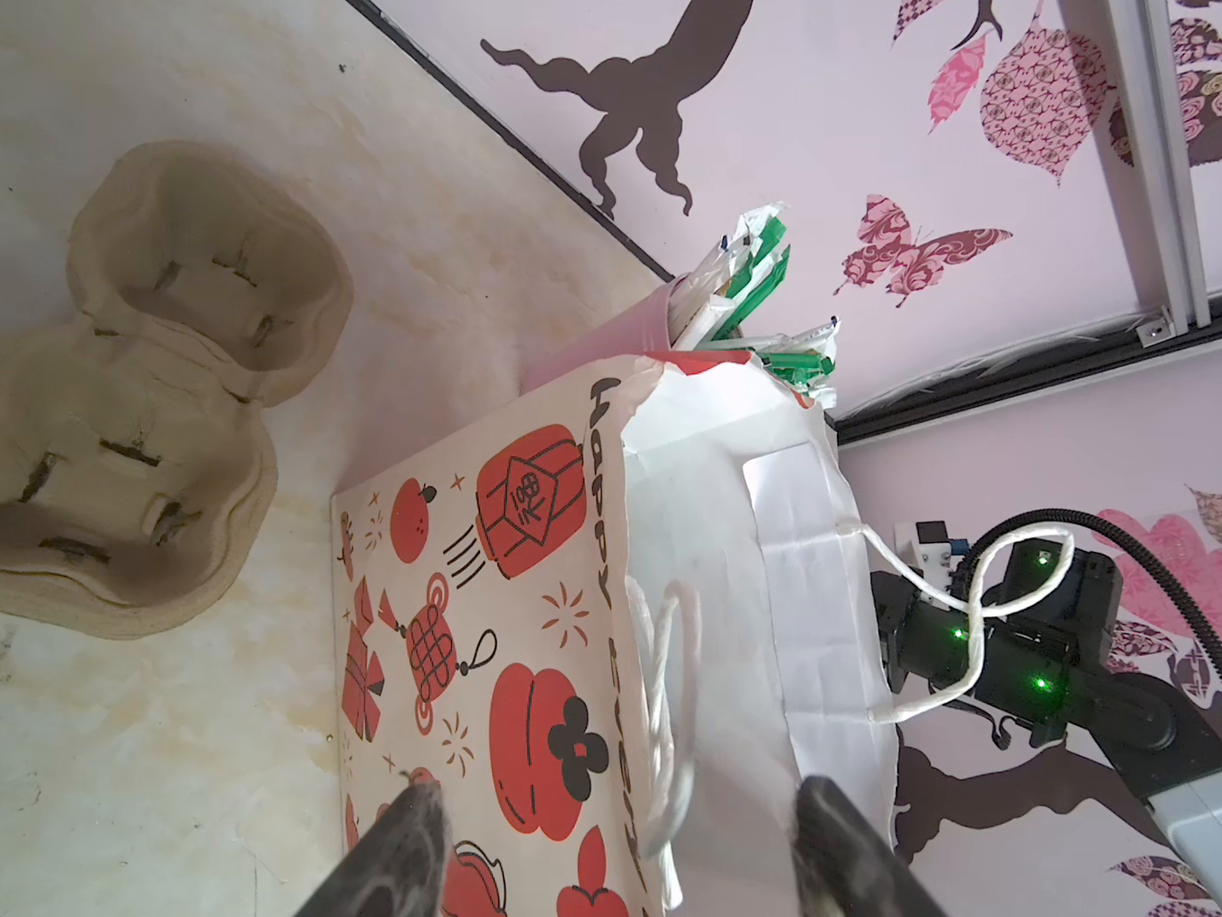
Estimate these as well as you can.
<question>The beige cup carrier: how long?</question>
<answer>218 millimetres</answer>
